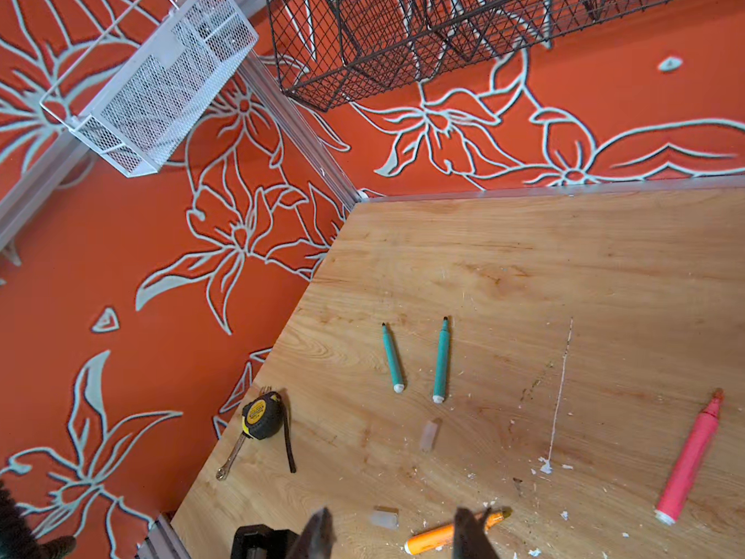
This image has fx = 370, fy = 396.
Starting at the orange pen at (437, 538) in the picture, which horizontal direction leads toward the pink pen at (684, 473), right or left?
right
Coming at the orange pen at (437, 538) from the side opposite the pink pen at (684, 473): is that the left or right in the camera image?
left
